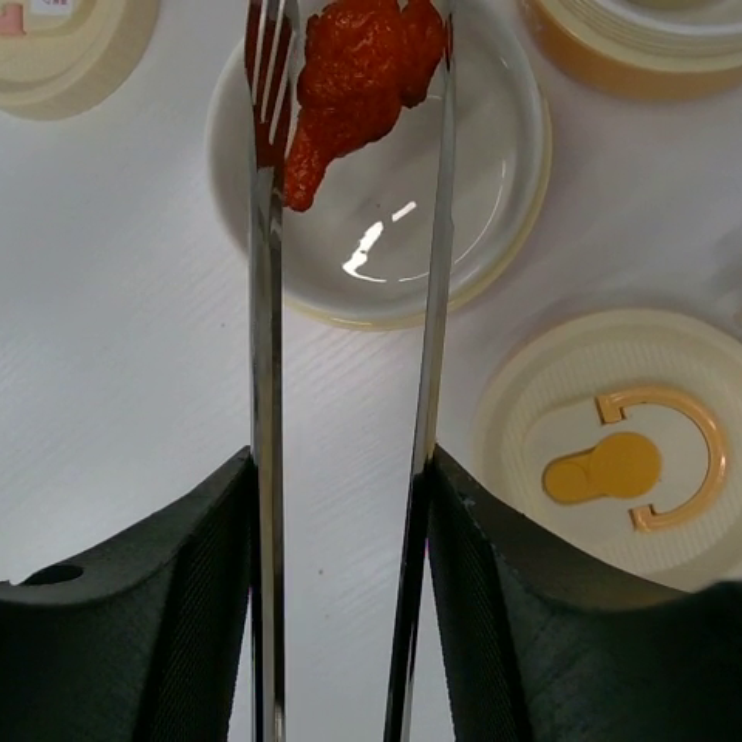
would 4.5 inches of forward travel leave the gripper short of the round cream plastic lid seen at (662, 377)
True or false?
False
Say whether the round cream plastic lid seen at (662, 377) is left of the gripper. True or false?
False
